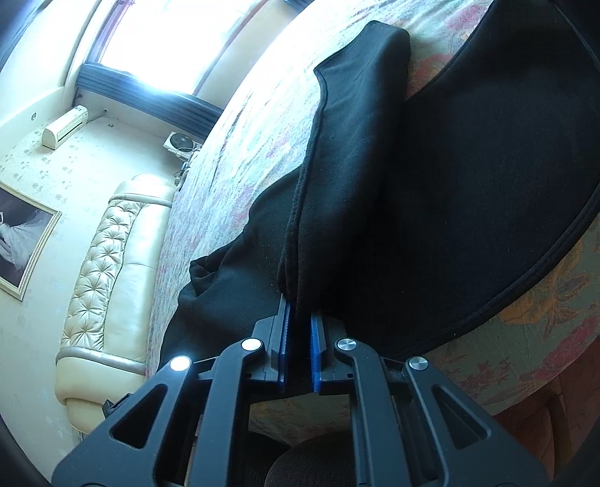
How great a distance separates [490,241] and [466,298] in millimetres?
30

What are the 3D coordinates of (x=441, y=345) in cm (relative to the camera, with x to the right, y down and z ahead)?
(7.2, 5.2, 9.2)

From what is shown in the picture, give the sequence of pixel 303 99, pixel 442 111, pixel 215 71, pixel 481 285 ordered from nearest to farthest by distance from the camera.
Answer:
pixel 481 285
pixel 442 111
pixel 303 99
pixel 215 71

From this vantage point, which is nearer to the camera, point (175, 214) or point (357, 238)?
point (357, 238)

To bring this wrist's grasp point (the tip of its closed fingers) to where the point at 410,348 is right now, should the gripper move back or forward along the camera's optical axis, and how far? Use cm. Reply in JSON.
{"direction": "back", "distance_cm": 2.7}

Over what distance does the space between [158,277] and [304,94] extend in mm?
1322

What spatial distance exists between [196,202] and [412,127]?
79.3 centimetres

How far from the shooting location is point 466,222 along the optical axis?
95 mm

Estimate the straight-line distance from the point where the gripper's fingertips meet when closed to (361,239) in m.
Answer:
0.053

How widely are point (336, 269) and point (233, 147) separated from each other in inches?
22.73

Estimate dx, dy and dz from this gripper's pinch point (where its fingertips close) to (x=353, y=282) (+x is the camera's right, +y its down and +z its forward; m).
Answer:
(0.031, -0.013, 0.003)

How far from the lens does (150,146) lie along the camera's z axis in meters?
2.545

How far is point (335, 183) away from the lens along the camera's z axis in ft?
0.429

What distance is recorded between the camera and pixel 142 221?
4.805 ft

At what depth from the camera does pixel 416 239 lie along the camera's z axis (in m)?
0.113

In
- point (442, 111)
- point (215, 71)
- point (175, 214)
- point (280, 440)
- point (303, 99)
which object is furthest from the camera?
point (215, 71)

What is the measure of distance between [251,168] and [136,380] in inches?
47.38

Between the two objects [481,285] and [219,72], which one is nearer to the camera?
[481,285]

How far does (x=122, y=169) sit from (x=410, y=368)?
3.016 metres

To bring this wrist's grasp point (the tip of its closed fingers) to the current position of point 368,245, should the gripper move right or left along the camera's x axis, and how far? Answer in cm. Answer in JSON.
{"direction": "right", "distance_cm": 3.9}

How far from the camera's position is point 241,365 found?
66 mm

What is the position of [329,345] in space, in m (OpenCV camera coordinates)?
(0.011, 0.039, 0.081)

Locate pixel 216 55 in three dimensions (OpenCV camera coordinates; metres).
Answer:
(-1.124, -2.525, 2.159)

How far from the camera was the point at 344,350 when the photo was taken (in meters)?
0.074

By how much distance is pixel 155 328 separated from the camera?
0.854 m

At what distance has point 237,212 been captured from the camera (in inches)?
14.26

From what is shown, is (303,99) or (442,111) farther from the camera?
(303,99)
